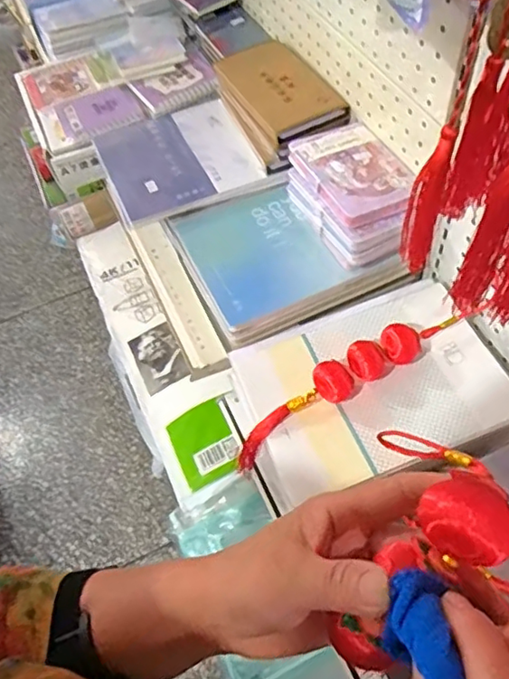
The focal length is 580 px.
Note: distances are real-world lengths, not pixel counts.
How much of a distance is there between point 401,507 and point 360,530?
0.080 feet

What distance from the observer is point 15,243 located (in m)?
1.818

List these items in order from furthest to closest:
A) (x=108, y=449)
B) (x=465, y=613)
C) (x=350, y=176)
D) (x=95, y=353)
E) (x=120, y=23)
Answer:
1. (x=95, y=353)
2. (x=108, y=449)
3. (x=120, y=23)
4. (x=350, y=176)
5. (x=465, y=613)

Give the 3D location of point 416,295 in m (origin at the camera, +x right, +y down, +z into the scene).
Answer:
(0.179, -0.049, 0.636)

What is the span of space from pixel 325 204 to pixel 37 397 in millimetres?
1168

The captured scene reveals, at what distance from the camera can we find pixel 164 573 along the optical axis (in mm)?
321

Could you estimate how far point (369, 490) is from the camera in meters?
0.301

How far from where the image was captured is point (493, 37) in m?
0.321

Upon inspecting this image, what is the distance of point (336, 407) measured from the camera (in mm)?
591

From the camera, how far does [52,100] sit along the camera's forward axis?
0.887 meters

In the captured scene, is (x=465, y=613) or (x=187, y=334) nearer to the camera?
(x=465, y=613)

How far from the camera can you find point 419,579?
236 mm

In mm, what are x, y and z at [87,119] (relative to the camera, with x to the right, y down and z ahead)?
(-245, -322, 850)

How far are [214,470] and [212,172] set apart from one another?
0.399 m

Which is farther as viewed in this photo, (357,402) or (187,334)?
(187,334)

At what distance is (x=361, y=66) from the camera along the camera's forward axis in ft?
2.130

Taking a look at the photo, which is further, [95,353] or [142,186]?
[95,353]

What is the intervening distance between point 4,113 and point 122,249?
1.352 metres

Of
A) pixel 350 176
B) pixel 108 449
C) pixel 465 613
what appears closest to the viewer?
pixel 465 613

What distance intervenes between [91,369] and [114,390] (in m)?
0.096

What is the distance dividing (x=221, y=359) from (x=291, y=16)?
46.2 cm

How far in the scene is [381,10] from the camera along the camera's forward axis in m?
0.566

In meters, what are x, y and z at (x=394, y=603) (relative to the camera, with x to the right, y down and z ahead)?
(0.056, 0.105, 0.231)
